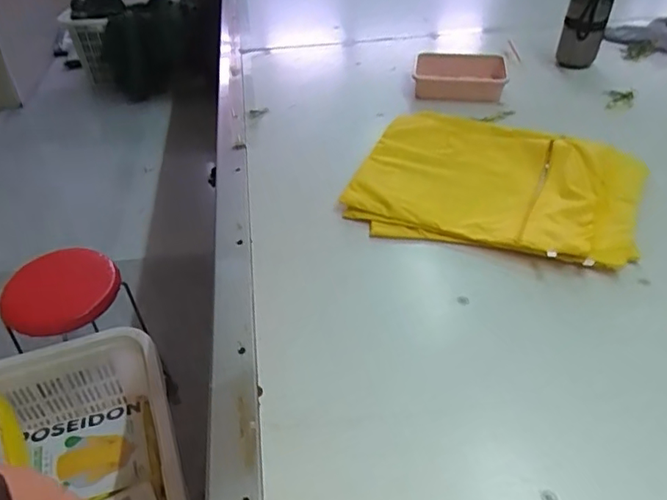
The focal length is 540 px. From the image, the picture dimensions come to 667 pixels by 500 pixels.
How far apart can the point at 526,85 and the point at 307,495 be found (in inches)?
36.35

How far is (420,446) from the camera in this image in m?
0.521

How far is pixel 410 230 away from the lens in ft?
2.471

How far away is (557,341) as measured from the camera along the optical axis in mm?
611

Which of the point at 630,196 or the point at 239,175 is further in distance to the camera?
the point at 239,175

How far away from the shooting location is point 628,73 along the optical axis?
46.90 inches

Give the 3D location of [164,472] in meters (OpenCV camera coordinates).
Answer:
(-0.359, 0.472, 1.111)

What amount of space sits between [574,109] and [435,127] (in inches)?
13.09

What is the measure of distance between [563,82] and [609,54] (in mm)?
154

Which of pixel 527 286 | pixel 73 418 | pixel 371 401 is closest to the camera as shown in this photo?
pixel 371 401

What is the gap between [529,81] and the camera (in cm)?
112.6

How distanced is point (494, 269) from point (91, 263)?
36.07 inches

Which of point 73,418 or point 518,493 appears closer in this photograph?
point 518,493

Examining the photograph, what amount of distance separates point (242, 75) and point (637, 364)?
928 millimetres

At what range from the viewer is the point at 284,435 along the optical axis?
52.5 cm

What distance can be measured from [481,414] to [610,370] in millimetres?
151

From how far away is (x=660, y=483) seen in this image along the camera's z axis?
1.635 feet

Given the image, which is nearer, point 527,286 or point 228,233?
point 527,286

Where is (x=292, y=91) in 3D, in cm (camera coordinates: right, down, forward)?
(-8.5, -32.1, 110.4)

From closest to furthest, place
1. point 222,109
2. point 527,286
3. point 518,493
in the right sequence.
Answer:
point 518,493
point 527,286
point 222,109

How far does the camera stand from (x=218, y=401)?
1.783ft

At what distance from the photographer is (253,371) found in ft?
1.884

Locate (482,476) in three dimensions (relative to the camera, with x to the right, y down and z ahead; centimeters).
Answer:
(13.5, 20.8, 50.0)
